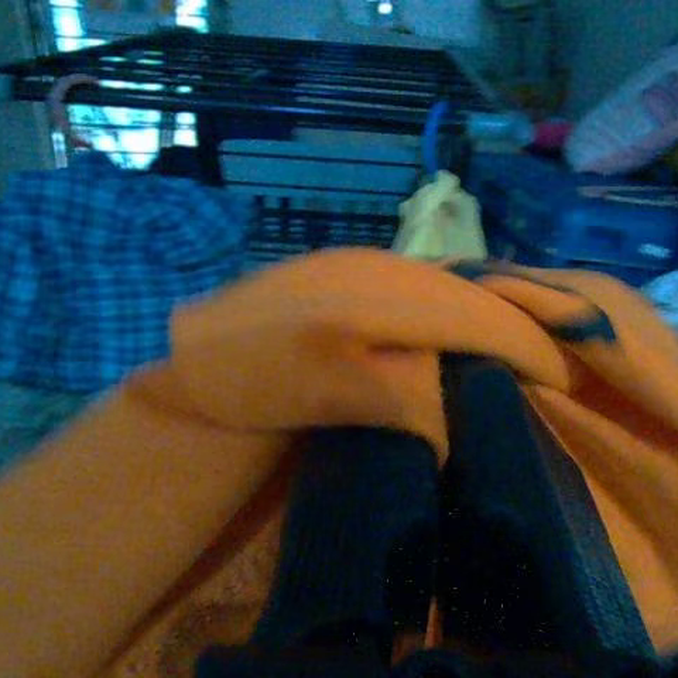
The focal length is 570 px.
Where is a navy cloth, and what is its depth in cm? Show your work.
Position in the image: (54, 288)
Edge pixels: (64, 389), (94, 152)
Apparent size = sqrt((94 - 64)**2 + (389 - 152)**2) = 239 px
Physical size ~ 22.5 cm
Distance = focal length * physical size / apparent size = 570 * 22.5 / 239 = 53.7 cm
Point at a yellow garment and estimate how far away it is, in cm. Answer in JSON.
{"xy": [441, 218], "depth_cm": 56.3}
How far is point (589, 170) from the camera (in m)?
1.052
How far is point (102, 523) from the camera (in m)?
0.075
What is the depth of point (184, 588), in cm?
7.7
